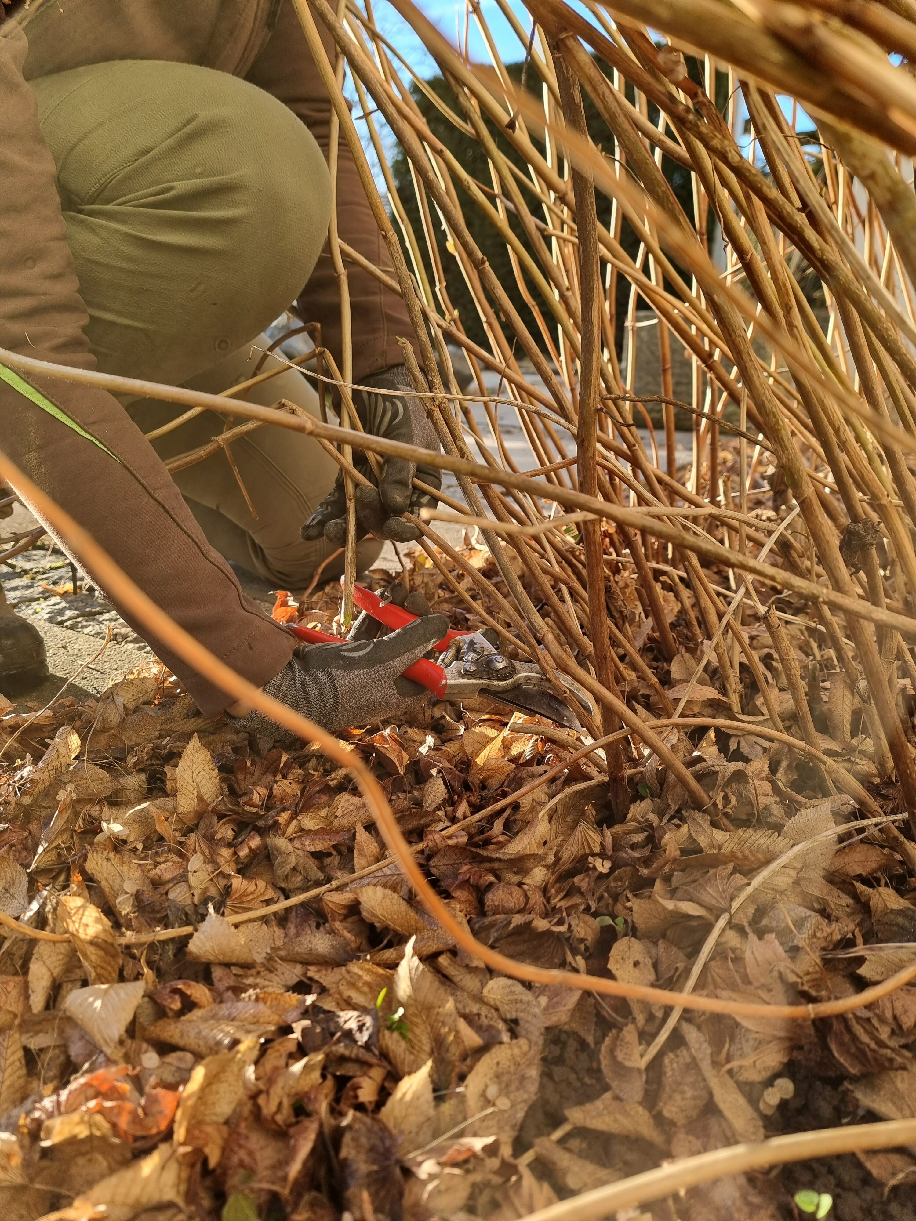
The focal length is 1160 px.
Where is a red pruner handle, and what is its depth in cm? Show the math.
Position in the image: (412, 672)
Edges: (288, 623), (445, 677)
Size in the image = √((445 − 288)² + (677 − 623)²) = 166 px
Real size ≈ 11.0 cm
Distance = focal length × real size ÷ size in the image = 1160 × 11.0 ÷ 166 = 76.9 cm
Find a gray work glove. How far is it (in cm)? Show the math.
Position in the image: (351, 680)
Edges: (234, 727), (446, 632)
Size in the image = √((446 − 234)² + (727 − 632)²) = 232 px
Real size ≈ 15.2 cm
Distance = focal length × real size ÷ size in the image = 1160 × 15.2 ÷ 232 = 76.0 cm
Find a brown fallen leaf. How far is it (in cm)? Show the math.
Position in the image: (422, 1022)
Edges: (405, 947), (438, 1088)
Size in the image = √((438 − 405)² + (1088 − 947)²) = 145 px
Real size ≈ 6.8 cm
Distance = focal length × real size ÷ size in the image = 1160 × 6.8 ÷ 145 = 54.4 cm
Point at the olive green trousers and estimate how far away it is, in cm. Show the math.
Position in the image: (199, 276)
Edges: (137, 60), (291, 588)
Size in the image = √((291 − 137)² + (588 − 60)²) = 550 px
Real size ≈ 36.9 cm
Distance = focal length × real size ÷ size in the image = 1160 × 36.9 ÷ 550 = 77.8 cm
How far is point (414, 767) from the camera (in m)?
0.73
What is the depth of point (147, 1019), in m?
0.55
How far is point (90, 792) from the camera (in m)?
0.72
